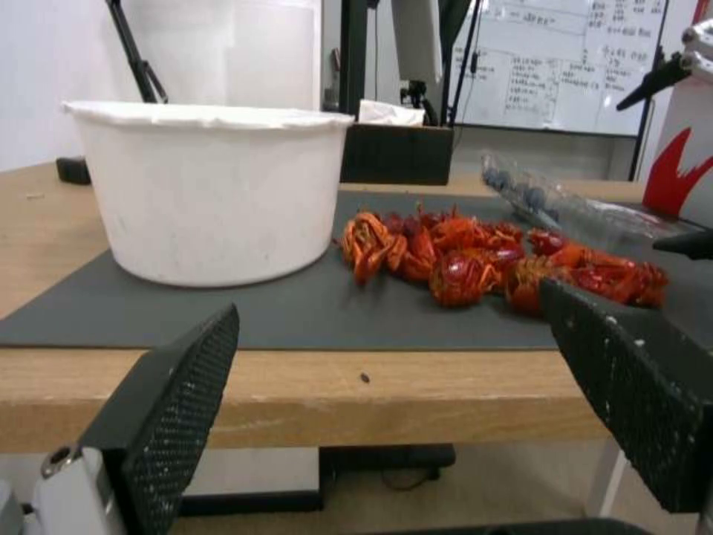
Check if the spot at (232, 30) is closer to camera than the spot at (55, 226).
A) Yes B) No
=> B) No
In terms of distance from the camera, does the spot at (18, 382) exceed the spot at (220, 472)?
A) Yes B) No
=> B) No
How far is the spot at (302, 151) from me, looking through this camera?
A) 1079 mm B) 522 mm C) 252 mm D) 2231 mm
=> C) 252 mm
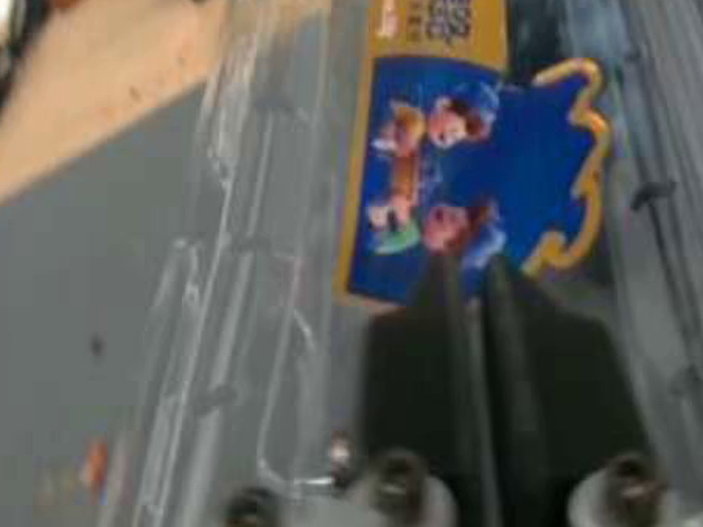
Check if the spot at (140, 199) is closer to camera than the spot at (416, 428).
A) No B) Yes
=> A) No
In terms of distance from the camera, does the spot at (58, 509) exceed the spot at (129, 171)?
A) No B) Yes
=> A) No
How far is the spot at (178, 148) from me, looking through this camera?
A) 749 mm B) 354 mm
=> B) 354 mm
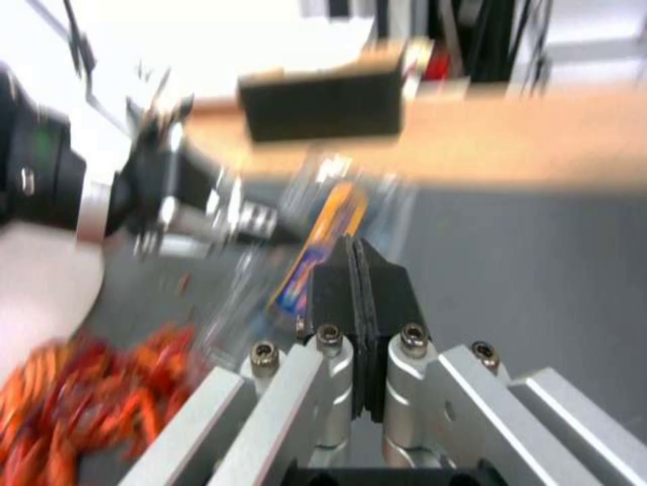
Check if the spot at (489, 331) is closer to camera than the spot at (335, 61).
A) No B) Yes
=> B) Yes
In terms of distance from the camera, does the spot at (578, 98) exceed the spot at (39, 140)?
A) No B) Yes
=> B) Yes
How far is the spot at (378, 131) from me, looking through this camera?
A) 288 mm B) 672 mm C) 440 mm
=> C) 440 mm
